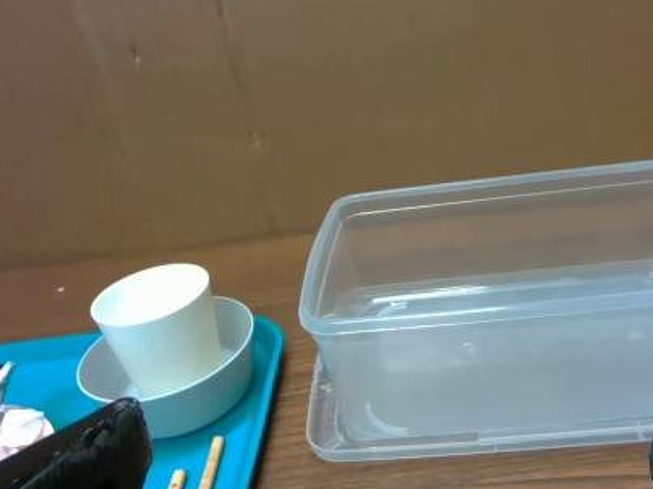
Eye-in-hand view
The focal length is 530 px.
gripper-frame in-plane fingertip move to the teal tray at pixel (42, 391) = 11.4 in to the left / 8.6 in down
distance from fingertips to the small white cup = 11.5 in
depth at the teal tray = 16.6 in
